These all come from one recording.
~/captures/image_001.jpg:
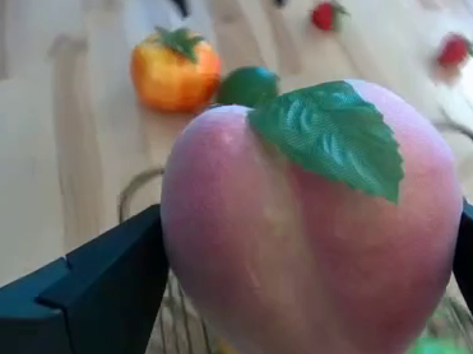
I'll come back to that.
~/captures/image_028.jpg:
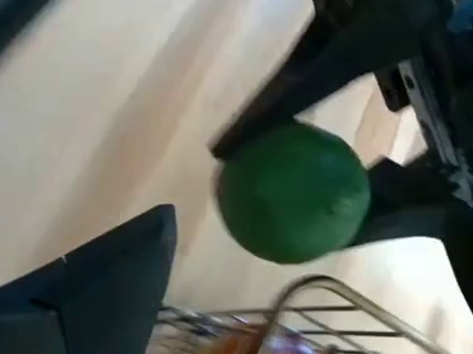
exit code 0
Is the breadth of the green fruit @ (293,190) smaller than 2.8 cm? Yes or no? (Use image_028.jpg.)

no

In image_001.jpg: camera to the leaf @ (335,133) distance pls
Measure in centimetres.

Estimated at 8.4 cm.

